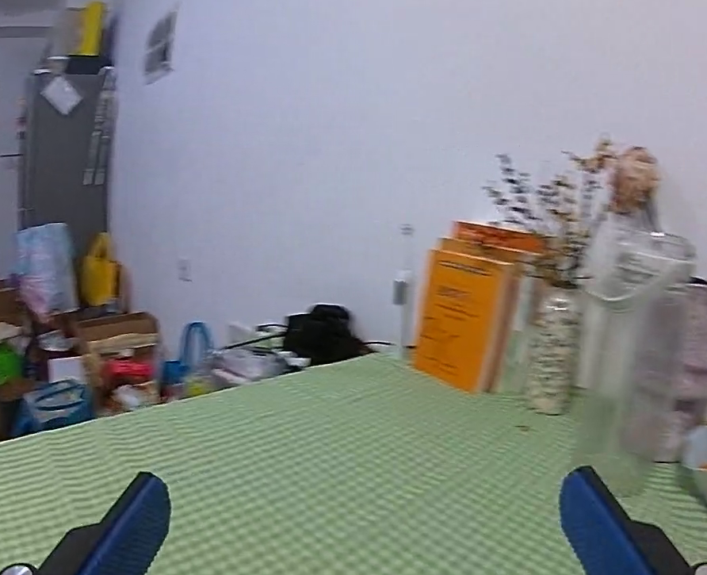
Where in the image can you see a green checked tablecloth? (353, 495)
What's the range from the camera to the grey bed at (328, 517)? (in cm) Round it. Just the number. Not visible.
